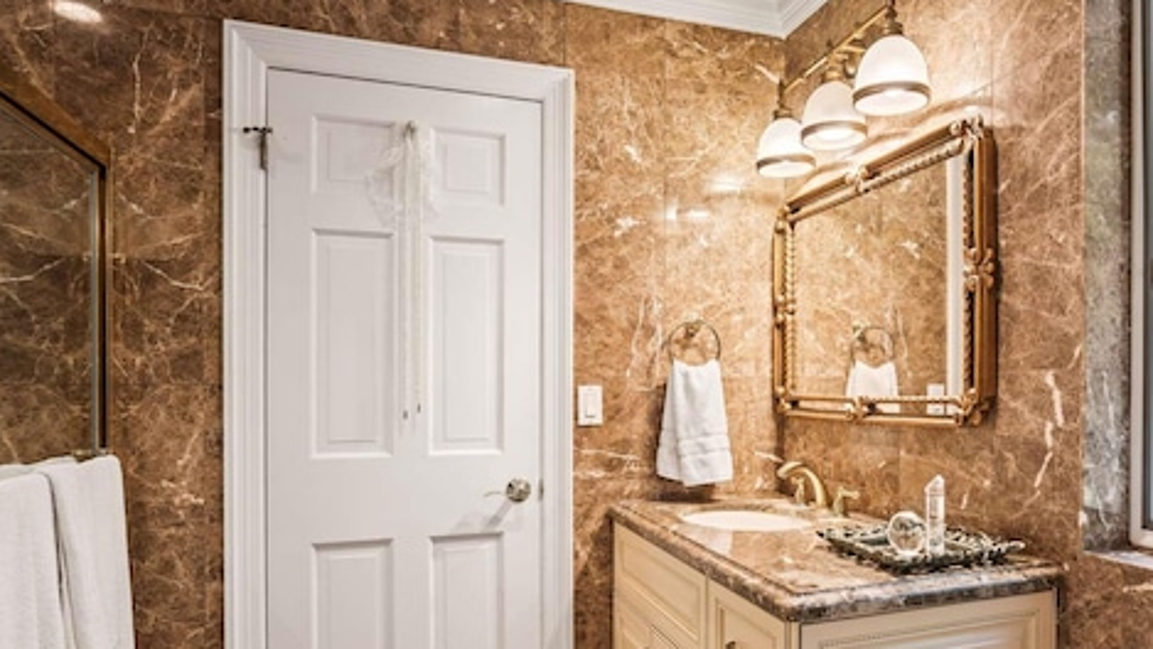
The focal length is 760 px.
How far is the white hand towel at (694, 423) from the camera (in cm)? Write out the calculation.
Endpoints: (693, 363), (692, 487)
True size ~ 38.0 cm
Size in the image = sqrt((693 - 692)**2 + (487 - 363)**2) = 124 px
Depth = focal length * true size / size in the image = 760 * 38.0 / 124 = 232.9 cm
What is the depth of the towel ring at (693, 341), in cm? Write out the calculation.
Endpoints: (663, 343), (721, 343)
True size ~ 18.6 cm
Size in the image = 721 - 663 = 58 px
Depth = focal length * true size / size in the image = 760 * 18.6 / 58 = 243.7 cm
